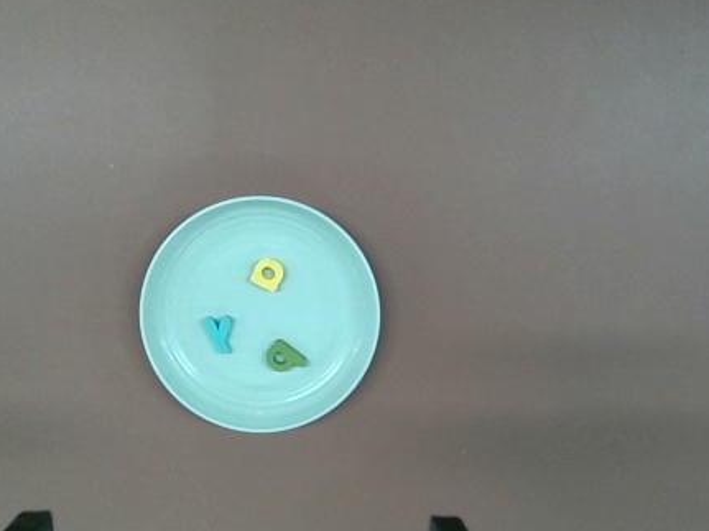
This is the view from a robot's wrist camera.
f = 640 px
> Locate a green plate and estimate the distance from the camera (metres). Don't guess: give unknown if it isn't shown.
(334, 288), 0.539 m
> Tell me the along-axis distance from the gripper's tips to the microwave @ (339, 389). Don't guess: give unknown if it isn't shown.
unknown
